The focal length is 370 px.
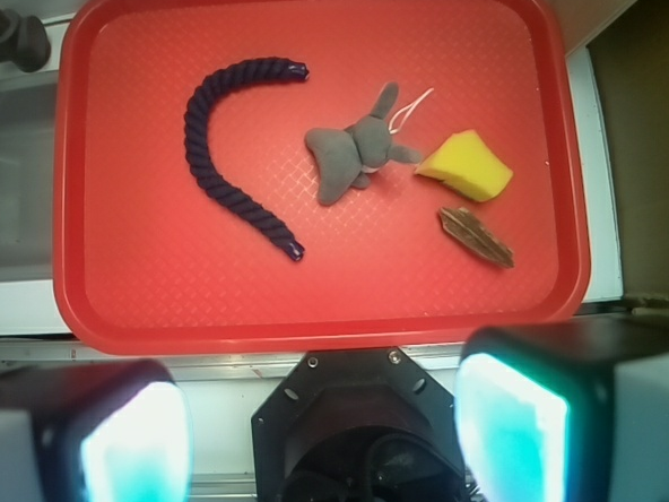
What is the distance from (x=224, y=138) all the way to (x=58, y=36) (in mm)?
186

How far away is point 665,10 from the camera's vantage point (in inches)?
9.00

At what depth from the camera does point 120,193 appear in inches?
11.20

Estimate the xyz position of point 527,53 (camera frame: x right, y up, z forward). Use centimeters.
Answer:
(16.3, 16.6, 30.4)

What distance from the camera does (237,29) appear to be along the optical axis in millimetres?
295

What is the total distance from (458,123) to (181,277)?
25.0 cm

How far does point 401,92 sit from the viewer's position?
29.8 cm

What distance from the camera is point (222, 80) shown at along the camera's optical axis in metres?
0.283

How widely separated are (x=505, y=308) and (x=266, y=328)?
18.6cm

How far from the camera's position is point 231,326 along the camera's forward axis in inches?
11.10

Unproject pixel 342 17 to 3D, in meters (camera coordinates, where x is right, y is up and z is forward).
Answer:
(0.007, 0.192, 0.300)

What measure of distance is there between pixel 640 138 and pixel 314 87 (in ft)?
0.847

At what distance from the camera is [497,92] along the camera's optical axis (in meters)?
0.301

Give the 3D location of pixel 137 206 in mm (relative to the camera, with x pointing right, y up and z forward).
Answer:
(-154, 35, 284)

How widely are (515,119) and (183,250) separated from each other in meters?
0.286

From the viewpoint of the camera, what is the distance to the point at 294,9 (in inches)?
11.74

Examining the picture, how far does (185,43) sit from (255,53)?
0.194 ft

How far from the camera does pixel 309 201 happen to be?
0.948ft
